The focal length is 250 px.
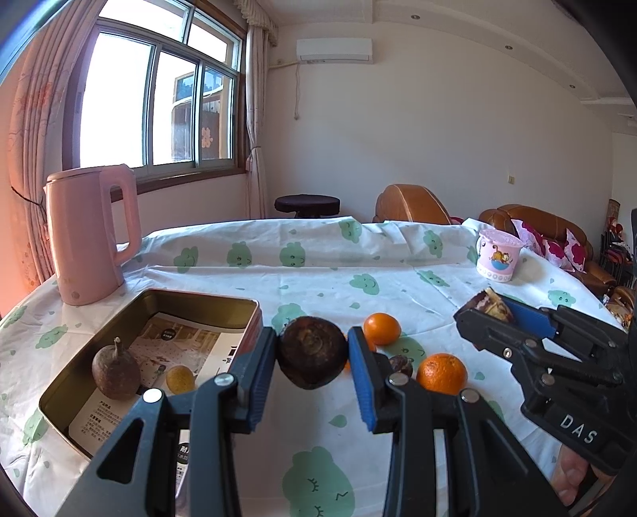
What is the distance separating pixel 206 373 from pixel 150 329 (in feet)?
0.335

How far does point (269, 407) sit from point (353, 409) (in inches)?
2.62

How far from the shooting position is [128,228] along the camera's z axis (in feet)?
1.011

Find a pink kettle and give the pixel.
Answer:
(86, 235)

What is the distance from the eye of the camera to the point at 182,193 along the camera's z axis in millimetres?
1392

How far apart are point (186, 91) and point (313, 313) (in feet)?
6.322

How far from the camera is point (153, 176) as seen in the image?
1163 mm

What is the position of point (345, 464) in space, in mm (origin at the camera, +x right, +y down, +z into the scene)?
(23, 130, 126)

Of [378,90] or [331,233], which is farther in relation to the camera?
[378,90]

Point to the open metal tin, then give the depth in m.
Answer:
[199,304], 0.241 m

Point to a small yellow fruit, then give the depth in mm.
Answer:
(180,379), 161 mm

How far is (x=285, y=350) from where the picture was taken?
110mm

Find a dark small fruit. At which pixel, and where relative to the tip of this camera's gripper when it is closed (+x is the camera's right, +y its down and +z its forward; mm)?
[400,364], offset (72, 39, 46)

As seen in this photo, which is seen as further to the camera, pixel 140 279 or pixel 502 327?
pixel 140 279

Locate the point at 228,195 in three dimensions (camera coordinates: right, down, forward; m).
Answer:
(-0.725, -0.672, 1.957)

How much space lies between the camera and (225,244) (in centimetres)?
40.3

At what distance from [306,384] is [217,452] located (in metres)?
0.066

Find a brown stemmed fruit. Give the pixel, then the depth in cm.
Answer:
[116, 372], 13.4 cm

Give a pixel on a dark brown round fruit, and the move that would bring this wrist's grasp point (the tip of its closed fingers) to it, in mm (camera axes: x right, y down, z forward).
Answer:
(311, 352), offset (0, 3, -21)

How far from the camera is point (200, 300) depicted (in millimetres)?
238

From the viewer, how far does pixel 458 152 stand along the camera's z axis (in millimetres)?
2015

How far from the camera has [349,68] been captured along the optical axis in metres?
1.850

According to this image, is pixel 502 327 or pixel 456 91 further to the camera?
pixel 456 91
